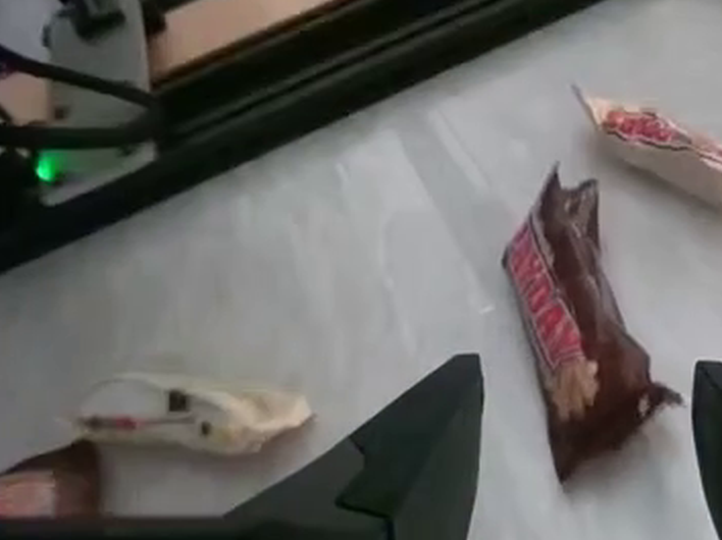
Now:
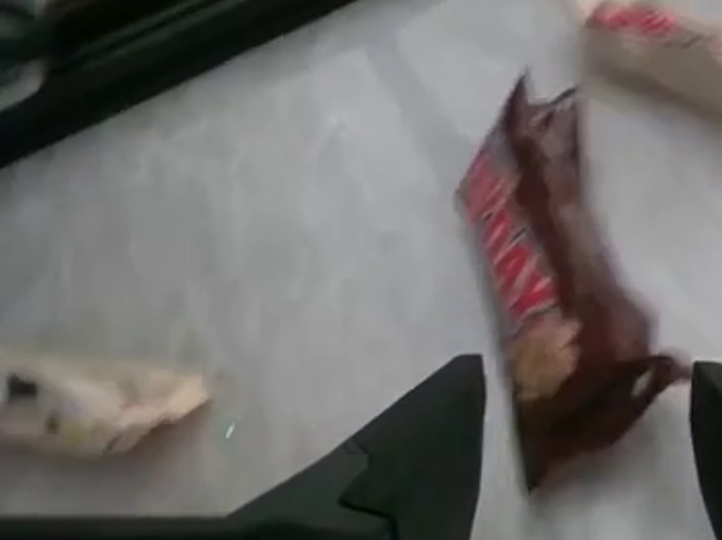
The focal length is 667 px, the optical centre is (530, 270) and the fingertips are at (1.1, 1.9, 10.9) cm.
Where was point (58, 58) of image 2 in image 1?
[165, 133]
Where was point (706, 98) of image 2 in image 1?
[693, 190]
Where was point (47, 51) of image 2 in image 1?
[159, 130]
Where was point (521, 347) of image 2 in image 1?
[558, 379]
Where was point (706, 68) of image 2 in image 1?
[694, 167]
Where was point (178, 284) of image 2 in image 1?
[278, 322]
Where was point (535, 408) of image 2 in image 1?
[567, 423]
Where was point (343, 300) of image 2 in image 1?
[416, 342]
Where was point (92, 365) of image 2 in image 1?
[228, 385]
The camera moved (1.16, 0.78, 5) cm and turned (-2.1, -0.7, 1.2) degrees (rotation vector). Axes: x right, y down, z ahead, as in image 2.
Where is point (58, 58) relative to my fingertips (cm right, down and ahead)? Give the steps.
Match in image 1: (165, 133)
Lens distortion: small
Without the rotation = (165, 133) rotated by (2.1, 0.7, -1.2) degrees = (170, 116)
Parallax in x = 170 − 58 = 112 px
Pixels from centre = 170 − 530 = -360 px
Depth = (focal length × move right − pixels from centre × move ahead) ÷ parallax = (667 × 1.16 − (-360) × 5) ÷ 112 = (773.72 − (-1800)) ÷ 112 = 2573.72 ÷ 112 = 23.0 cm
Right of the camera ≈ -16.5 cm
Down from the camera ≈ -7.4 cm
From the fingertips = (right, down, depth) − fingertips = (-16.5, -7.4, 23.0) − (1.1, 1.9, 10.9) = (-17.6, -9.3, 12.1) cm
Would the fingertips close on that exact spot? no
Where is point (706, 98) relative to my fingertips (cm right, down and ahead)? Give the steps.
Match in image 1: (693, 190)
Lens distortion: small
Without the rotation = (693, 190) rotated by (2.1, 0.7, -1.2) degrees = (701, 161)
Parallax in y = 161 − 98 = 63 px
Pixels from centre = 161 − 270 = -109 px
Depth = (focal length × move down − pixels from centre × move ahead) ÷ parallax = (667 × 0.78 − (-109) × 5) ÷ 63 = (520.26 − (-545)) ÷ 63 = 1065.26 ÷ 63 = 16.9 cm
Right of the camera = (x − centre x) × depth ÷ focal length = (706 − 530) × 16.9 ÷ 667 = 4.5 cm
Down from the camera = (y − centre y) × depth ÷ focal length = (98 − 270) × 16.9 ÷ 667 = -4.4 cm
From the fingertips = (right, down, depth) − fingertips = (4.5, -4.4, 16.9) − (1.1, 1.9, 10.9) = (3.4, -6.3, 6.0) cm
Would the fingertips close on that exact spot? no
